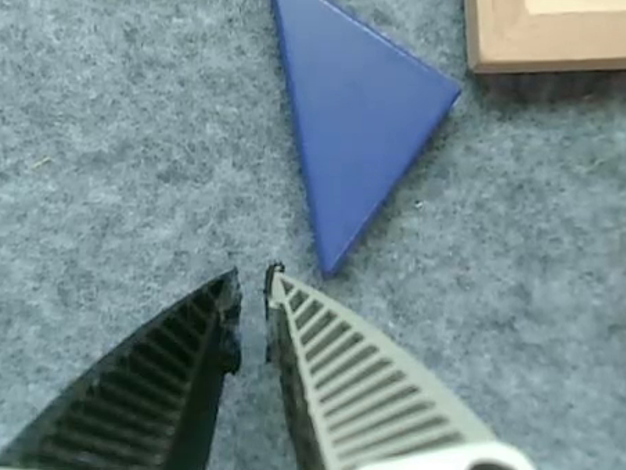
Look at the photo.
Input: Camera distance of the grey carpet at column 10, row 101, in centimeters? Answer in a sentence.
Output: The range from the camera to the grey carpet at column 10, row 101 is 13.3 cm.
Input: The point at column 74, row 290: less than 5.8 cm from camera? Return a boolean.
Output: False
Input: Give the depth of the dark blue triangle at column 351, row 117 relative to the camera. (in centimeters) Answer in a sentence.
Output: The camera is separated from the dark blue triangle at column 351, row 117 by 12.5 cm.
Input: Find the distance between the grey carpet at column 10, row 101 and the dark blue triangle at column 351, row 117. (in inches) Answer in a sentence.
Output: Going straight from the grey carpet at column 10, row 101 to the dark blue triangle at column 351, row 117 covers 2.9 in.
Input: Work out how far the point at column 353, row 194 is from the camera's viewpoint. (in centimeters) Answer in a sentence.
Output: Looking through the camera, the point at column 353, row 194 is about 12.6 cm away.
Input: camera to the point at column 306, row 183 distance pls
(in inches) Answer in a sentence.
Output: In this image, the depth of the point at column 306, row 183 is roughly 5.0 in.
